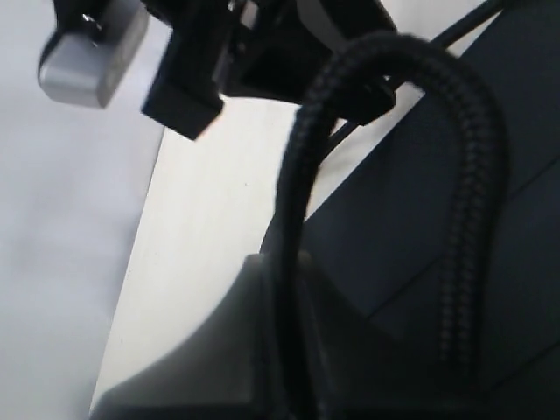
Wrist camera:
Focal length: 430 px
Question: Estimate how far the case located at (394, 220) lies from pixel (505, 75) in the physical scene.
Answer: roughly 6.4 cm

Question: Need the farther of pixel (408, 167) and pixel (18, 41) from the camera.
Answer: Pixel (18, 41) is the farther one.

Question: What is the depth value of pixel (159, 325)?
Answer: It's about 39.7 cm away.

